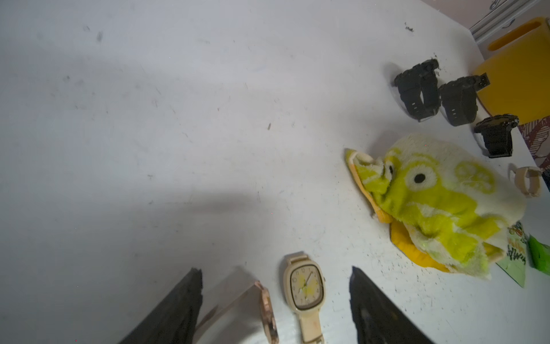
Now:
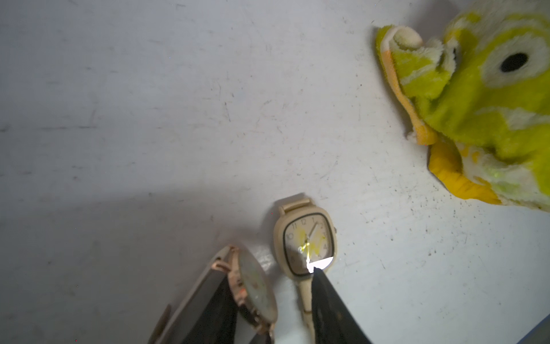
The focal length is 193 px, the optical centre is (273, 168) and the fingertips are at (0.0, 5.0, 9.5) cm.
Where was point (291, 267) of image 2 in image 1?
[295, 303]
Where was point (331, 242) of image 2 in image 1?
[322, 287]
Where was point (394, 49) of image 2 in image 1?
[356, 163]
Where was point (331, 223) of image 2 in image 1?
[321, 273]
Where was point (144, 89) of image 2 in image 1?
[218, 184]
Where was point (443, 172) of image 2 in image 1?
[401, 243]
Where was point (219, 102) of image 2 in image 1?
[255, 191]
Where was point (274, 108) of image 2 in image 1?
[285, 195]
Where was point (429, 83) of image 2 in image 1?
[377, 185]
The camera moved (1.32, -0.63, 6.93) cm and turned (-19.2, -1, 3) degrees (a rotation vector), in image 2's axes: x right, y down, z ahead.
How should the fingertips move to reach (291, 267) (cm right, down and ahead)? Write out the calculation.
In image 1: (295, 303)
Lens distortion: small, but non-square pixels can throw off triangulation
Depth ≈ 9.7 cm
Right of the camera ≈ 0.9 cm
Down from the camera ≈ 4.7 cm
Offset = (right, down, depth) - fingertips = (0.9, 4.7, 9.7) - (0.0, 5.0, 9.5) = (0.9, -0.3, 0.2) cm
Between the fingers? yes
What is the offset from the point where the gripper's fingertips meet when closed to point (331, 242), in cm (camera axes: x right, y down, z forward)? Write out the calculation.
In image 1: (322, 287)
Lens distortion: small, but non-square pixels can throw off triangulation
Depth ≈ 10.5 cm
Right of the camera ≈ 3.2 cm
Down from the camera ≈ 3.8 cm
Offset = (right, down, depth) - fingertips = (3.2, 3.8, 10.5) - (0.0, 5.0, 9.5) = (3.2, -1.2, 1.0) cm
Between the fingers? maybe
